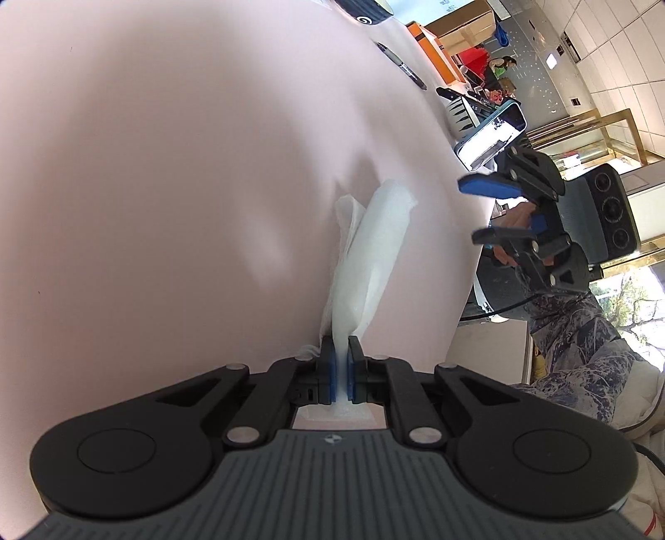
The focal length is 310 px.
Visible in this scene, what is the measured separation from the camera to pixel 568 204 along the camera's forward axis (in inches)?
8.63

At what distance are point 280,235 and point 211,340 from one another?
0.214 feet

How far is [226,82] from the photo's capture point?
6.03 inches

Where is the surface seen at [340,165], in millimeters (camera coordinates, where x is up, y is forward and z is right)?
(74, 212, 5)

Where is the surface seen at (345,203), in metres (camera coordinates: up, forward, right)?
(0.043, 0.197, 0.008)

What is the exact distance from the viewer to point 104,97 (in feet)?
0.32

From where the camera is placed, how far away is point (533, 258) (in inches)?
6.82

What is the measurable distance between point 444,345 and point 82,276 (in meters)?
0.27

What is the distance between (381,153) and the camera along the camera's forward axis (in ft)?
0.87

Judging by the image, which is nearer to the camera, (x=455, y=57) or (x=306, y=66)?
(x=306, y=66)

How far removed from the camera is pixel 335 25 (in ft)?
0.96

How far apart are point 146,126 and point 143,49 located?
0.192ft

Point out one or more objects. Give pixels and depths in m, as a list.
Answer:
- white shopping bag (365, 257): 0.176 m
- pen (402, 70): 0.418 m
- dark bowl (365, 10): 0.315 m

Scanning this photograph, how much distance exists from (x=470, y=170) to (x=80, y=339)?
1.902 ft

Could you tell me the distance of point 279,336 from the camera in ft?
0.46

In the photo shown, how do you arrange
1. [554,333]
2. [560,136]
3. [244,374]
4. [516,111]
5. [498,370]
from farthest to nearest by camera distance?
[560,136] → [498,370] → [516,111] → [554,333] → [244,374]

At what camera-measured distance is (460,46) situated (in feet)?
3.34

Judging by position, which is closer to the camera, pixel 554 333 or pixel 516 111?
pixel 554 333
